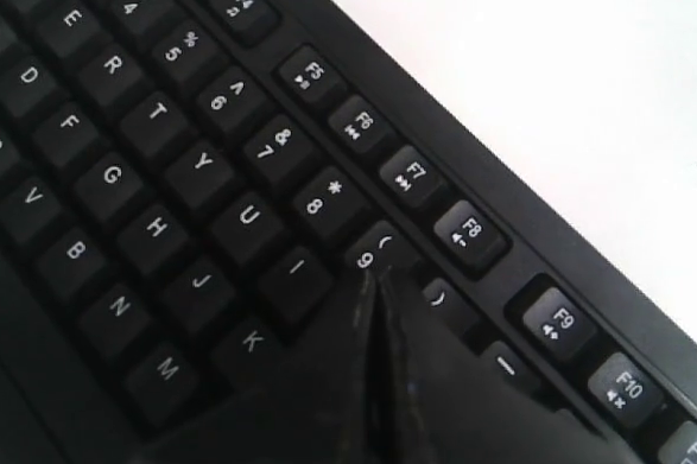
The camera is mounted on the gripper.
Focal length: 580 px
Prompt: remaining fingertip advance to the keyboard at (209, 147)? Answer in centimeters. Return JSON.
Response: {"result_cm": 4}

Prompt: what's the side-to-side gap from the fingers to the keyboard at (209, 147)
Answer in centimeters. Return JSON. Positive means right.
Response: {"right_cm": -4}

